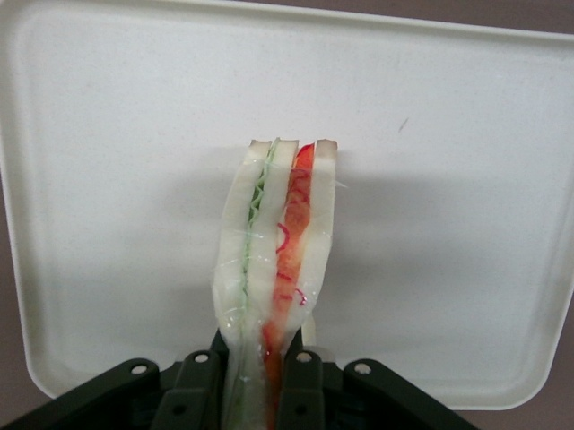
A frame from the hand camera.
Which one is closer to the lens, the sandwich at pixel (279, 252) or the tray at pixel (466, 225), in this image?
The sandwich
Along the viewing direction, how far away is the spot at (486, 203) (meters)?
0.239 m
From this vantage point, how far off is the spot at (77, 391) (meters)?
0.099 m
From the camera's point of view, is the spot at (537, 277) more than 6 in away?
Yep
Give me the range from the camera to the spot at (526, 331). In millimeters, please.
266 mm
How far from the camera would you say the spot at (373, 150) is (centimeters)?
22.5 cm
